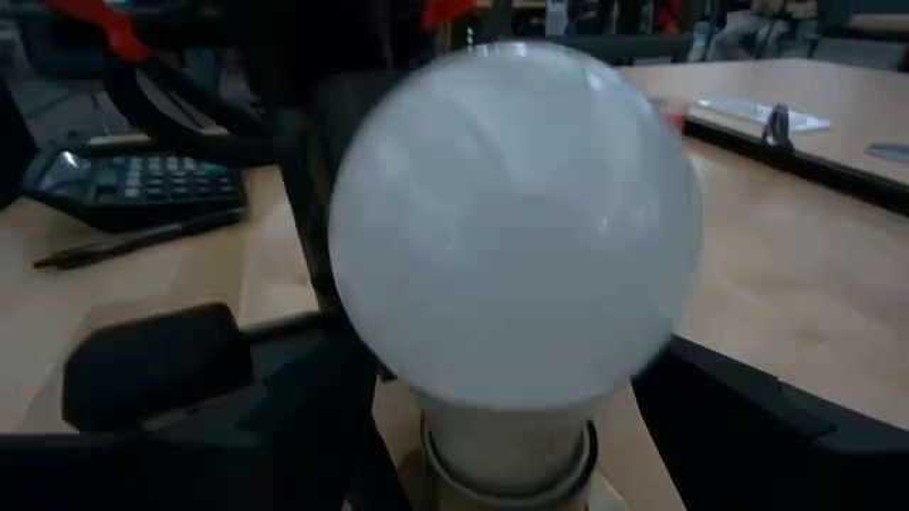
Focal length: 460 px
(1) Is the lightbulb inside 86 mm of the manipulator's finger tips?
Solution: yes
